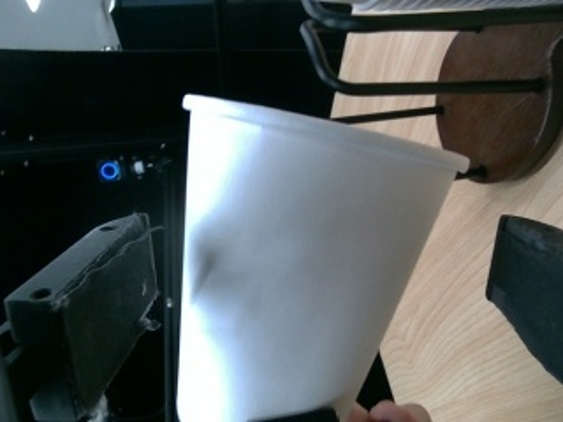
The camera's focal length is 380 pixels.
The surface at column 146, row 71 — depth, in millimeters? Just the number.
1273
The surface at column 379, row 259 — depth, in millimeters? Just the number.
76
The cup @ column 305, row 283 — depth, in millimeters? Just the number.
74
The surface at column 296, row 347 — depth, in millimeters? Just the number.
78
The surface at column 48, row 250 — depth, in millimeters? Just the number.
1370
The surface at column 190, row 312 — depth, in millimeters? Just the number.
98
